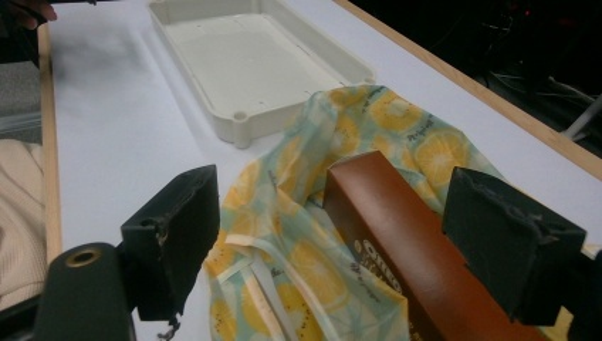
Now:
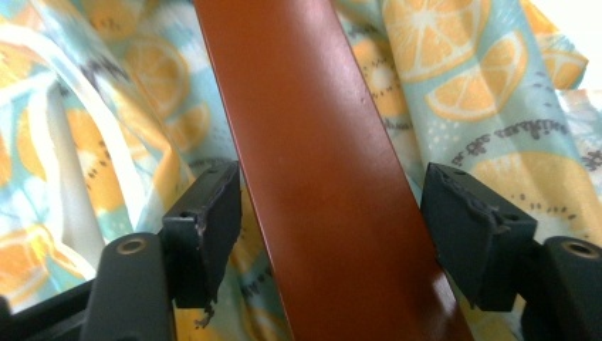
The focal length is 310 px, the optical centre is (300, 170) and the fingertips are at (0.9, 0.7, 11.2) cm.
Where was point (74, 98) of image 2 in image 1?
[283, 276]
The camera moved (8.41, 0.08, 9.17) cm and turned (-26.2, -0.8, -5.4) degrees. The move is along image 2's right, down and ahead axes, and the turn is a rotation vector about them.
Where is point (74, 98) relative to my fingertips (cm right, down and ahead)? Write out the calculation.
Match in image 1: (283, 276)
Lens distortion: small
With the camera's turn undone = (283, 276) rotated by (26.2, 0.8, 5.4) degrees = (285, 129)
Disparity in x = 285 − 74 = 211 px
Pixels from centre = 285 − 300 = -15 px
Depth = (focal length × move right − pixels from centre × move ahead) ÷ disparity = (310 × 8.41 − (-15) × 9.17) ÷ 211 = (2607.1 − (-137.55)) ÷ 211 = 2744.65 ÷ 211 = 13.0 cm
Right of the camera = (x − centre x) × depth ÷ focal length = (74 − 300) × 13.0 ÷ 310 = -9.5 cm
Down from the camera = (y − centre y) × depth ÷ focal length = (98 − 170) × 13.0 ÷ 310 = -3.0 cm
Offset = (right, down, depth) − fingertips = (-9.5, -3.0, 13.0) − (0.9, 0.7, 11.2) = (-10.4, -3.7, 1.8) cm
Between the fingers? no
